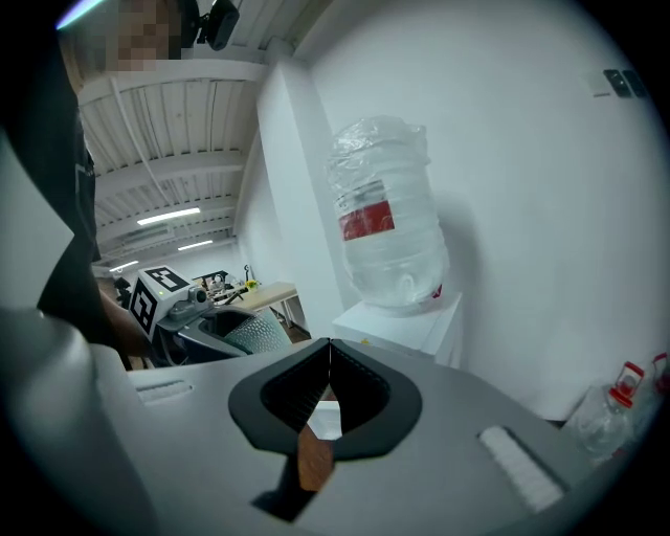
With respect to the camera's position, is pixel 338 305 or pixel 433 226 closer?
pixel 433 226

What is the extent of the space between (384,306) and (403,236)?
0.191m

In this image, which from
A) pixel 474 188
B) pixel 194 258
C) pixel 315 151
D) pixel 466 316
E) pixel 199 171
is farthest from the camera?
pixel 194 258

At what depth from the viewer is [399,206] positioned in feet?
0.981

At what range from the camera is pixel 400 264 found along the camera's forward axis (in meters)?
0.333

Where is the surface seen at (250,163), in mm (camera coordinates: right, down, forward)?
(-1255, -1526, 1963)

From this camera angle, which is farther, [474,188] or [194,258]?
[194,258]

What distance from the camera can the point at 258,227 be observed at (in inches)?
94.54

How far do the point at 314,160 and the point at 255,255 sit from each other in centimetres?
267.2

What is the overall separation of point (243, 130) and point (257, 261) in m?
2.299

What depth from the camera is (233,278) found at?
3.291 metres

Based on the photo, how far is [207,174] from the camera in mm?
2193

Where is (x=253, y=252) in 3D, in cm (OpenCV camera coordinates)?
(-165.8, -26.9, 303.2)

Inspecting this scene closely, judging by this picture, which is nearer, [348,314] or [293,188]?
[348,314]

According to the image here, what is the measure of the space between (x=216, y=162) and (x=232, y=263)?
130.30 inches

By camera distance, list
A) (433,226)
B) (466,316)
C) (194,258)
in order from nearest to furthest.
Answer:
1. (433,226)
2. (466,316)
3. (194,258)

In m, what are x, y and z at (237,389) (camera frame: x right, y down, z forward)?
(-0.040, 0.051, 0.049)

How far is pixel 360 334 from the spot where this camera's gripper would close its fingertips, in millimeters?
316

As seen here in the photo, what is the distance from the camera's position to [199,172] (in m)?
1.781

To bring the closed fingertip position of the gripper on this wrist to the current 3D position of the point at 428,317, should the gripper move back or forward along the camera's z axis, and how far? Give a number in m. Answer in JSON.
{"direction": "forward", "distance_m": 0.227}

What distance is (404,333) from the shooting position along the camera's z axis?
318 millimetres

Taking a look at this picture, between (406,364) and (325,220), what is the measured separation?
0.737m

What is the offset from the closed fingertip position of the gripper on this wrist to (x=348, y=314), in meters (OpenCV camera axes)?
(0.048, 0.100, 0.376)

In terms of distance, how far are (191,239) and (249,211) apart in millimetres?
2952

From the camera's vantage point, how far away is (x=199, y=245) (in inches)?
151.20

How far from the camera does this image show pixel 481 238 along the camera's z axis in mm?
443

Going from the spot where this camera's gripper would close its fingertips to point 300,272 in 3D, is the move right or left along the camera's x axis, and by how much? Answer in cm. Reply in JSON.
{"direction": "left", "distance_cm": 22.6}
